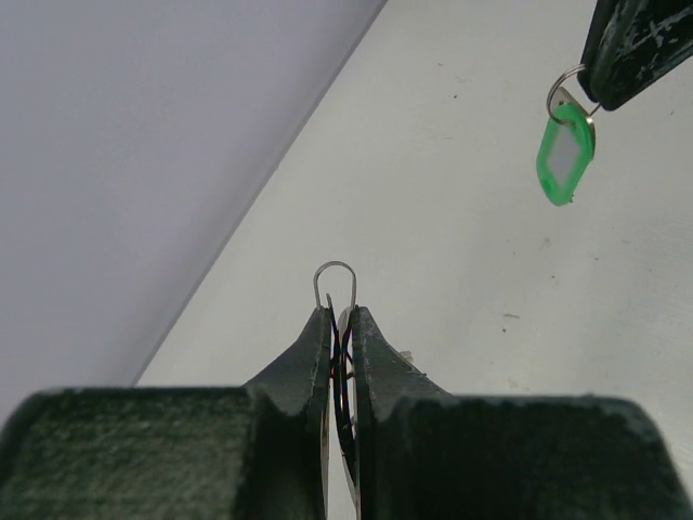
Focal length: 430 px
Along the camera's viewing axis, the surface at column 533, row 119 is 0.516m out.
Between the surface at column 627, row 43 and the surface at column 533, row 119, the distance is 0.449m.
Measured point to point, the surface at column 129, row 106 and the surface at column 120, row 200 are 0.130m apart.
